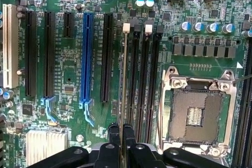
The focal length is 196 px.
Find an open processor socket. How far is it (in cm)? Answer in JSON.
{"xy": [195, 117], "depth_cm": 20.4}
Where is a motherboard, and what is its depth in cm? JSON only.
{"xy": [69, 65], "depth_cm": 21.0}
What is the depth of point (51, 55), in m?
0.21
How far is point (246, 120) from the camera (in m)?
0.20
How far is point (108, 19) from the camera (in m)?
0.20
